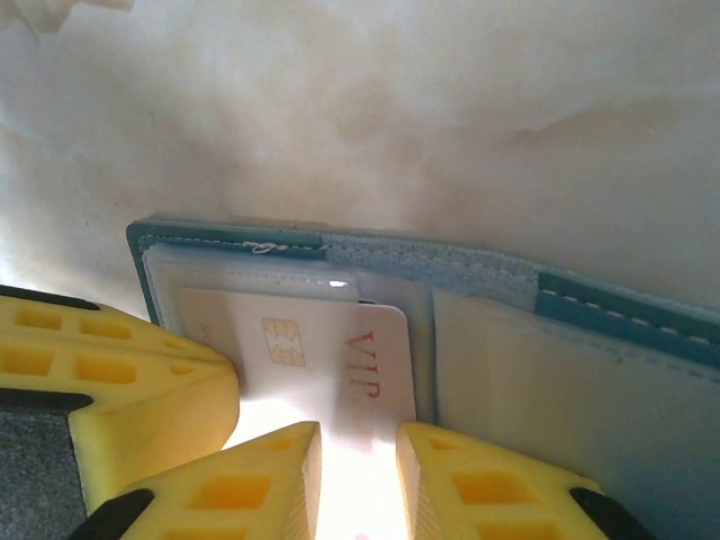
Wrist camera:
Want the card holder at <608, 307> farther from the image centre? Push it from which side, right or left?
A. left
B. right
A
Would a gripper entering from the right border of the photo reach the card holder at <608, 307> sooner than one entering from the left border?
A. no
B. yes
B
